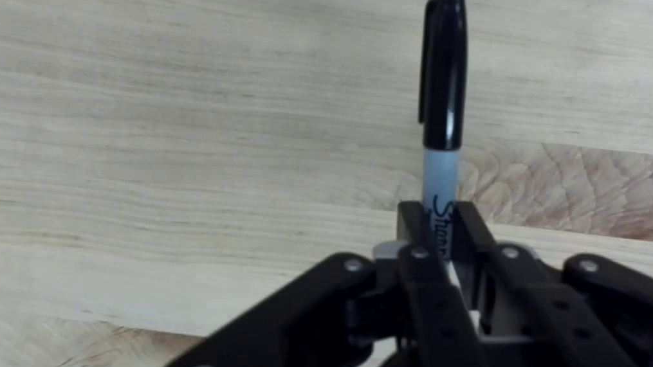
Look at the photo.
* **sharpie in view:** Yes.
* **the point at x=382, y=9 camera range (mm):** 210
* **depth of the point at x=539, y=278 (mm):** 112
